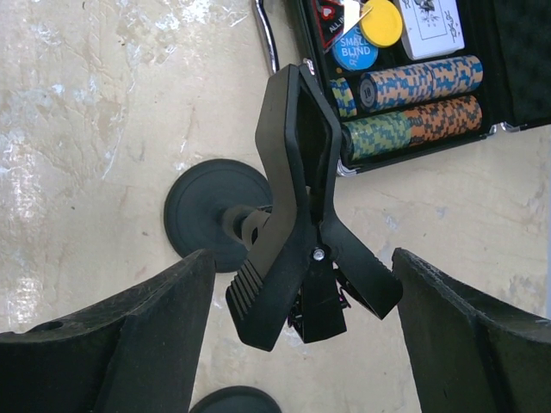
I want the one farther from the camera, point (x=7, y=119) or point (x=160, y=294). point (x=7, y=119)
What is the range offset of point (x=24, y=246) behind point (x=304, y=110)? 0.231 metres
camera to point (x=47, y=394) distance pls 0.060 metres
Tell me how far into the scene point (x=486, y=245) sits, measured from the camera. 0.452 metres
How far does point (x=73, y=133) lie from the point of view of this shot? 0.340 metres
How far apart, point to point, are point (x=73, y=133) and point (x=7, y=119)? 0.049 metres
